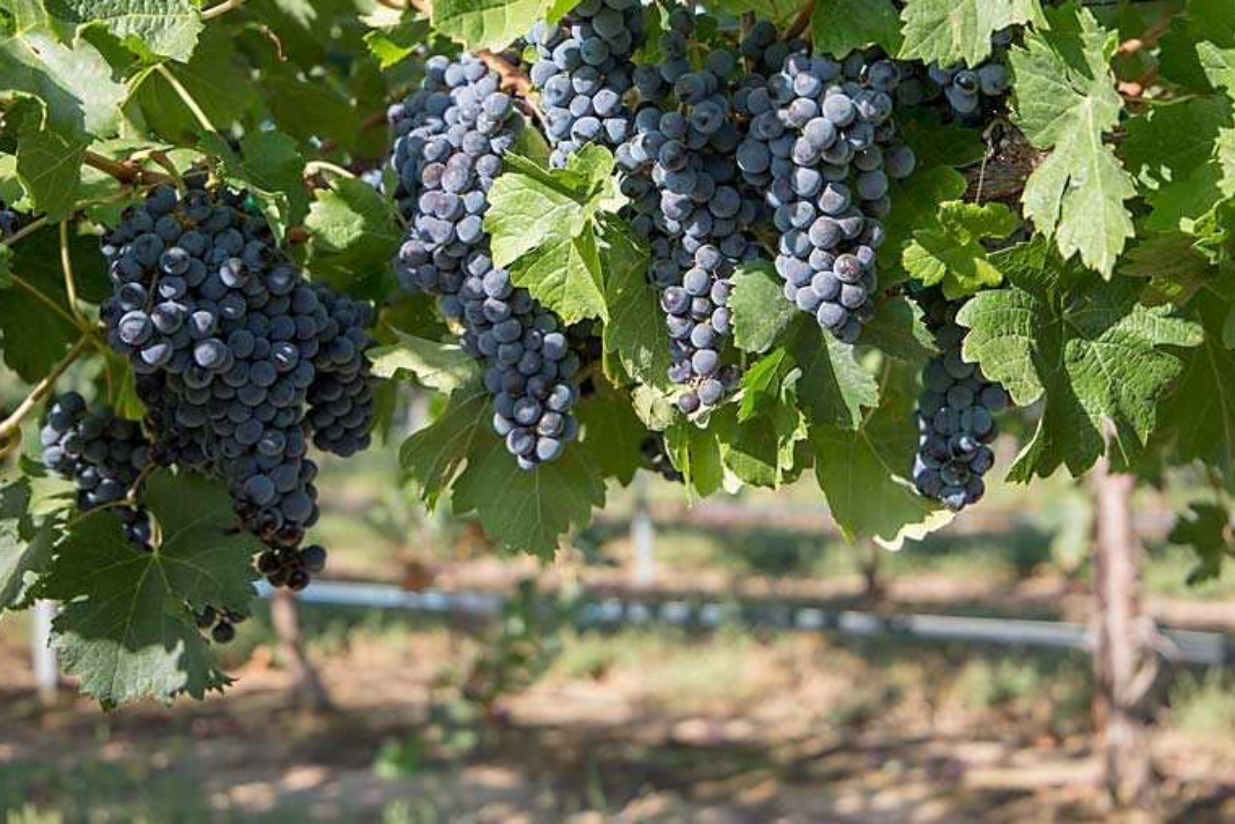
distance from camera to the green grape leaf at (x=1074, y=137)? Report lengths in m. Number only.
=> 0.797
